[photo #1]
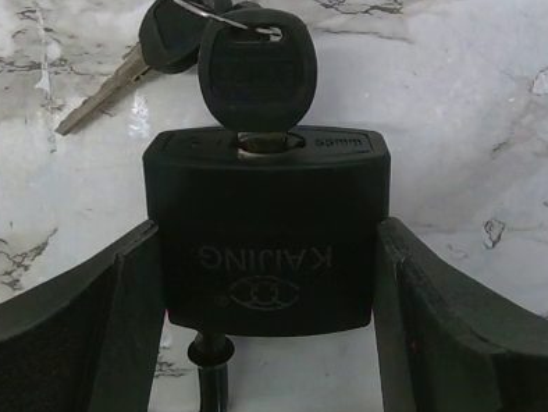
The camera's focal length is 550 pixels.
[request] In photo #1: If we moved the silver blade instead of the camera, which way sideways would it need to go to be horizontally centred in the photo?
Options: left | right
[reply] right
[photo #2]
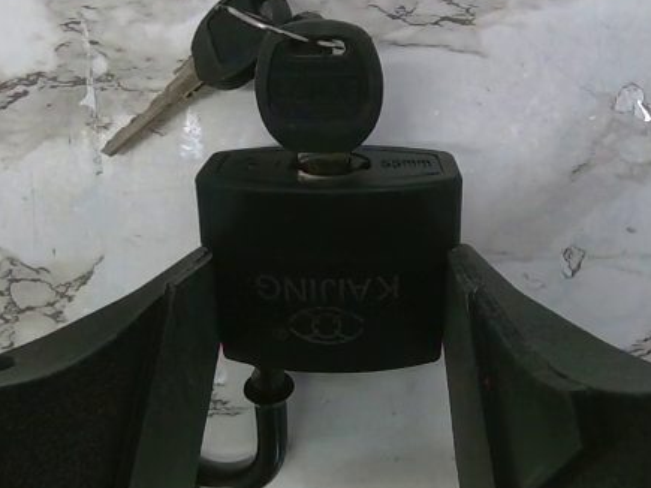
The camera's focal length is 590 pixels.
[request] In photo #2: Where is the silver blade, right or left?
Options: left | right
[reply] left
